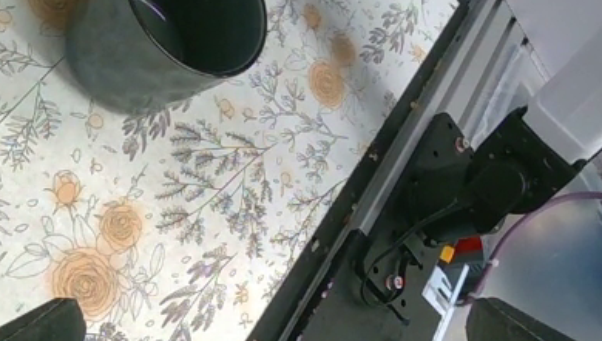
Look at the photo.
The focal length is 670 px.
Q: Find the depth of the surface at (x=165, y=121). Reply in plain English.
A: Somewhere near 43.2cm.
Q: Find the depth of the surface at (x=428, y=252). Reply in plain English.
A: Somewhere near 56.7cm.
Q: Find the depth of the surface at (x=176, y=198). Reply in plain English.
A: Somewhere near 42.3cm.
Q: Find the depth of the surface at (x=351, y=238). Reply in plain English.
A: Somewhere near 52.0cm.
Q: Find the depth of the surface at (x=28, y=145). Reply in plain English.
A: Somewhere near 36.7cm.
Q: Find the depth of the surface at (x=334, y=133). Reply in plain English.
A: Somewhere near 53.5cm.
